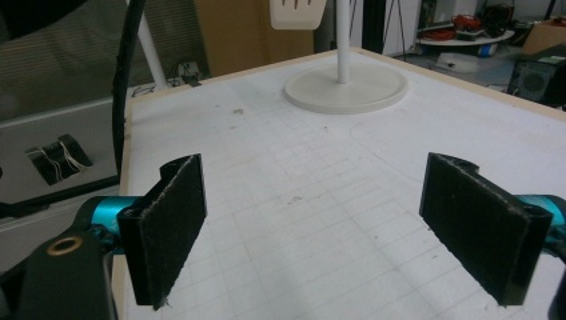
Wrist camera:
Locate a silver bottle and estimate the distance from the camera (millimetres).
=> not in view
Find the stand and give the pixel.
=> (347,86)
